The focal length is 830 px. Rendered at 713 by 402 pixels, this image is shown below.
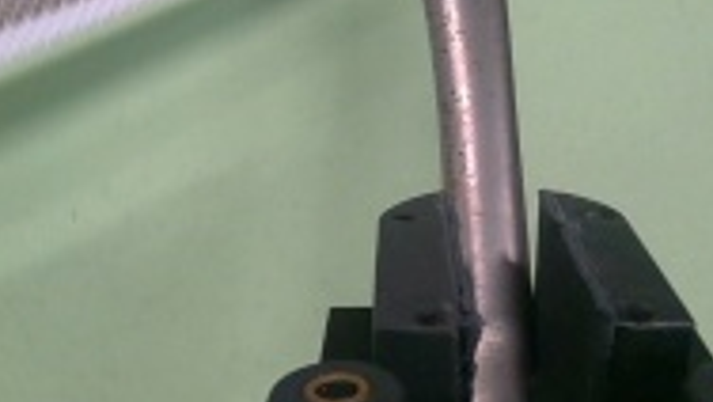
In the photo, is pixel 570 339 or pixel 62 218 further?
pixel 62 218

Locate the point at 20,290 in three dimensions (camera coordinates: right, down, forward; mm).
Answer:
(-52, 14, 132)

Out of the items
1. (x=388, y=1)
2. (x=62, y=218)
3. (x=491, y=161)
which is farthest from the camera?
(x=388, y=1)

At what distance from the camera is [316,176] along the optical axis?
160 mm

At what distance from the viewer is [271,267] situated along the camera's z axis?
148 mm

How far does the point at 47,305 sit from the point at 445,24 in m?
0.076

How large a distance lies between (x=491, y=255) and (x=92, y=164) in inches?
2.92

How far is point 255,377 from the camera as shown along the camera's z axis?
0.137m

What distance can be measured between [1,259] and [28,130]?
2.3 cm

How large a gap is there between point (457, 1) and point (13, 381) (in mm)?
88

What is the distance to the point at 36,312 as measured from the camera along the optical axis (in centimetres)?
13.1

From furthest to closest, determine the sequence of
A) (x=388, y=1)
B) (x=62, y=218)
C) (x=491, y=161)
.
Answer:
(x=388, y=1) → (x=62, y=218) → (x=491, y=161)

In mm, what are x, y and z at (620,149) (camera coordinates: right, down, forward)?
(62, -12, 191)

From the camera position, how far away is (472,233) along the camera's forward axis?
0.111 meters

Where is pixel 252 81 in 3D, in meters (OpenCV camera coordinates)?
(-0.020, -0.023, 0.165)

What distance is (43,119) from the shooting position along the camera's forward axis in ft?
0.473

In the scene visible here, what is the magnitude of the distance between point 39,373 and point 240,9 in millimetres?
79

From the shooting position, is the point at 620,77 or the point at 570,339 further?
the point at 620,77

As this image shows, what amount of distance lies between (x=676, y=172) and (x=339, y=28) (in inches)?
3.42

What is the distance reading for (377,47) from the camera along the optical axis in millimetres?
180

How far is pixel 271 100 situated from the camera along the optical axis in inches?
6.46

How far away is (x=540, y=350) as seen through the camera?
100mm

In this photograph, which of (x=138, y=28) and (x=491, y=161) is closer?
(x=491, y=161)
